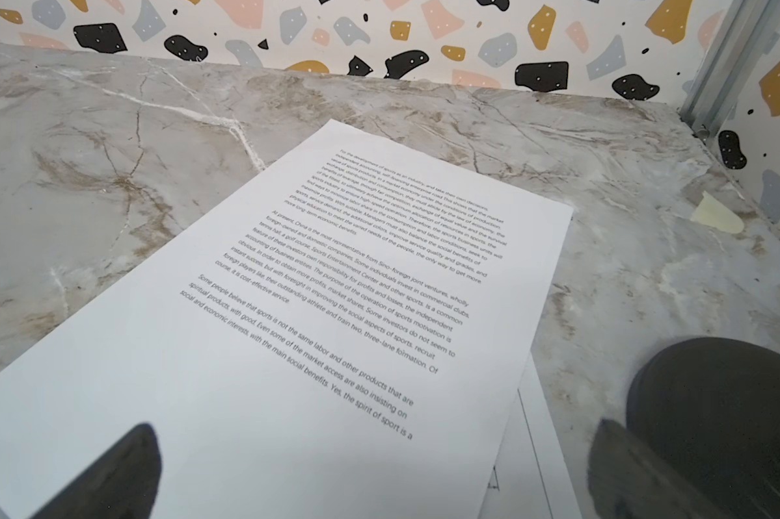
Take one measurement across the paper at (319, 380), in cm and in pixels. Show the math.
True size: about 21.6 cm
Edge pixels: (85, 306), (501, 438)
Size in the image = sqrt((501 - 85)^2 + (438 - 306)^2) = 436 px
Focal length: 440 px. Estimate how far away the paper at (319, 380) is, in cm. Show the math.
Distance from the camera = focal length * true size / size in the image = 440 * 21.6 / 436 = 21.8 cm
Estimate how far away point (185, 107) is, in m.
0.39
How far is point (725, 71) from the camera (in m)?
0.42
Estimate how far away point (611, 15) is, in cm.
42.1
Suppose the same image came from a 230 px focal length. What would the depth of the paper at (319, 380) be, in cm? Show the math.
Distance from the camera = focal length * true size / size in the image = 230 * 21.6 / 436 = 11.4 cm
